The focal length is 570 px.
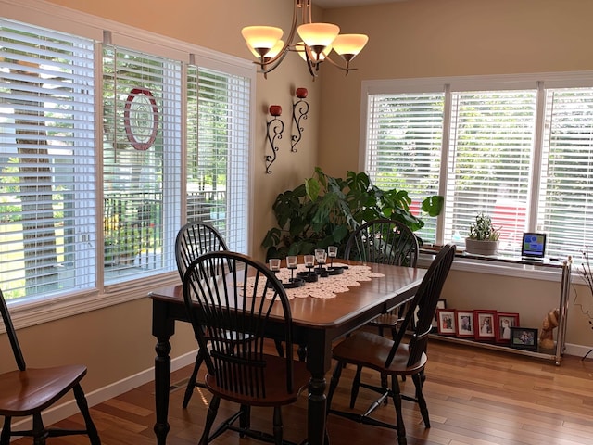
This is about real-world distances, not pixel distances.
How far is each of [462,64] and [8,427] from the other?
13.4 ft

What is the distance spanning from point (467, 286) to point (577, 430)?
5.72 ft

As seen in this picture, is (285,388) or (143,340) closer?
(285,388)

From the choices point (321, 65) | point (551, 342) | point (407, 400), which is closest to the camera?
point (407, 400)

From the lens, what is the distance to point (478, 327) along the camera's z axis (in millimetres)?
4477

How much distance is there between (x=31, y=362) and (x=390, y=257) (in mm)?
2272

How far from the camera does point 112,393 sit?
10.9 feet

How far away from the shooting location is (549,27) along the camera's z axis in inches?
171

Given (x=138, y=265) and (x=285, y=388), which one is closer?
(x=285, y=388)

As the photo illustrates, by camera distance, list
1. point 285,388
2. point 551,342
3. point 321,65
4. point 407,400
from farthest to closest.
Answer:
point 321,65 > point 551,342 > point 407,400 > point 285,388

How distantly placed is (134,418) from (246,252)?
5.63ft

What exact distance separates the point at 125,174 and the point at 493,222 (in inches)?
117

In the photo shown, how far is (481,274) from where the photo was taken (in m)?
4.65

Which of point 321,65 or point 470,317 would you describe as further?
point 321,65

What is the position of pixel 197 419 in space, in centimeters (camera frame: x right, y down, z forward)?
(-54, 107, 308)

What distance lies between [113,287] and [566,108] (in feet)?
11.7

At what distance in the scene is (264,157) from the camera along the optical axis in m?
4.61

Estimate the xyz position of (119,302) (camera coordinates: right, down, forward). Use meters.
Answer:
(-1.05, 0.47, 3.33)

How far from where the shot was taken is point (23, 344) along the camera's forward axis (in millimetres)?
2801

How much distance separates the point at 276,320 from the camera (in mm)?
2268

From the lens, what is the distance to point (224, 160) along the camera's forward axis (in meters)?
4.19

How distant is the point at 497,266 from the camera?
4.57m

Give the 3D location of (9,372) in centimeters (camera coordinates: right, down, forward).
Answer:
(-129, 68, 255)
